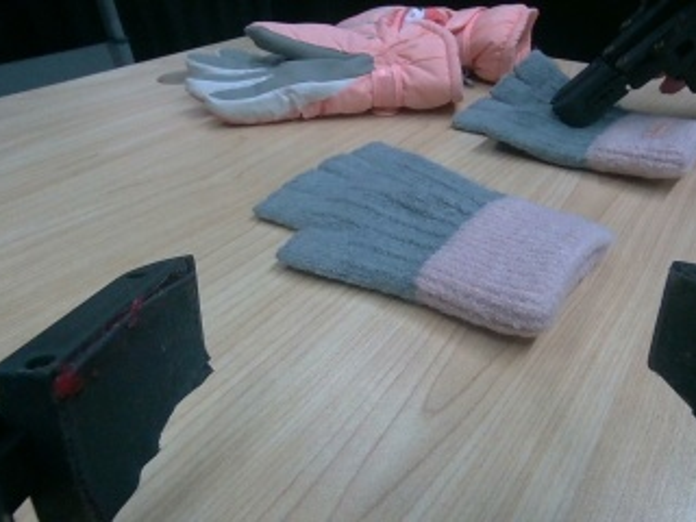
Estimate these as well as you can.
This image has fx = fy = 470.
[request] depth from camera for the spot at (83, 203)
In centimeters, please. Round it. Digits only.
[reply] 27
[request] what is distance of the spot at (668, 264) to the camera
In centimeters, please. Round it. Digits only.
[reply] 20
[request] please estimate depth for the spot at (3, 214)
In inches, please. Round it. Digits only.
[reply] 11
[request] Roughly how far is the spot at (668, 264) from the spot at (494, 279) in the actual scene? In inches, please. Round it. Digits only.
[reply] 4
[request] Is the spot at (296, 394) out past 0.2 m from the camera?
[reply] No
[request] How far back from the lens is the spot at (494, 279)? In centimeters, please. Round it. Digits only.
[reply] 17
